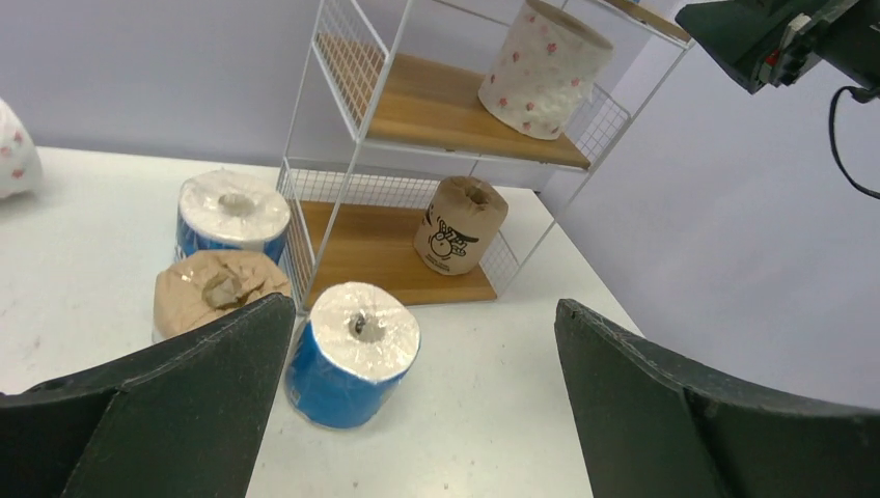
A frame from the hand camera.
Q1. Is the blue roll near (354, 355) the wrong answer to 'which is more to the left in this image, the blue roll near (354, 355) or the brown roll near (219, 293)?'
A1. yes

Q2. Suppose the robot wants the brown roll near (219, 293) dead centre in its view. Should it rotate the camera right or left?
A2. left

